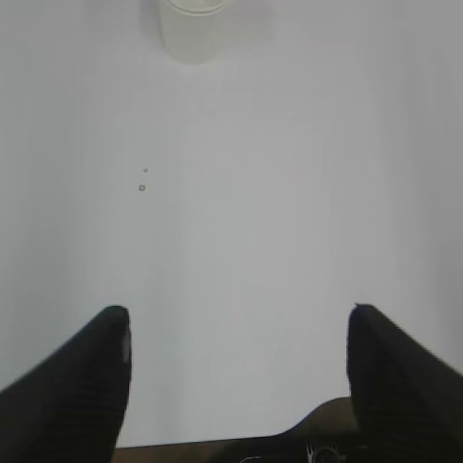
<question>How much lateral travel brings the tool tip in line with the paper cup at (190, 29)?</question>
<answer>left: 4 cm</answer>
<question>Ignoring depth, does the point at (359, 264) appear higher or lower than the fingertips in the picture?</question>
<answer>higher</answer>
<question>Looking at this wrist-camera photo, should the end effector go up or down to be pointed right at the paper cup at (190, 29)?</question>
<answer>up</answer>
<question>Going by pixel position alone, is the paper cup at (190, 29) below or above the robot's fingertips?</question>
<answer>above</answer>
